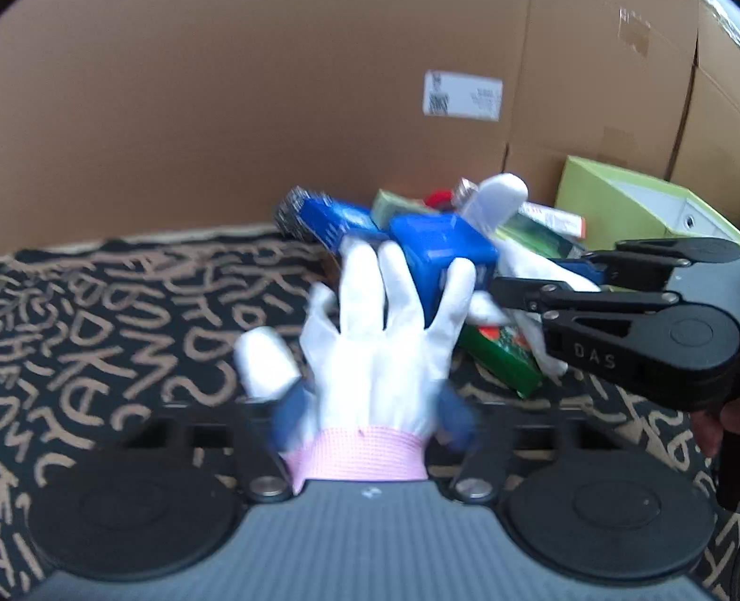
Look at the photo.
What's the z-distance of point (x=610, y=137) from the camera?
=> It's 33.3 centimetres away.
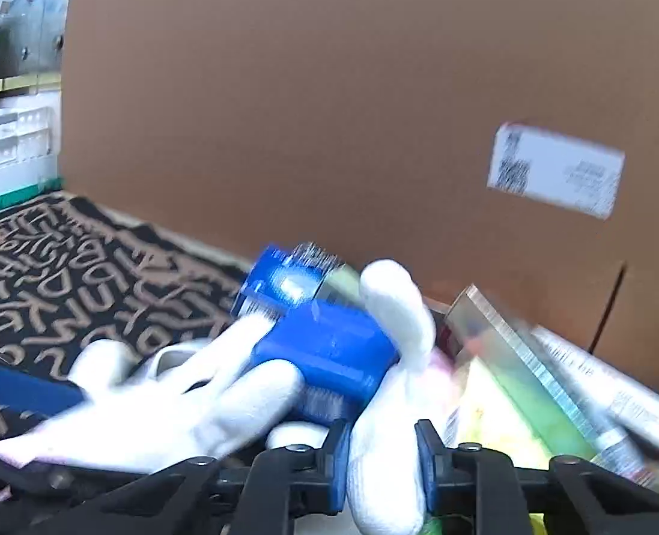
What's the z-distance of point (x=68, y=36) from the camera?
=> It's 46.5 centimetres away.
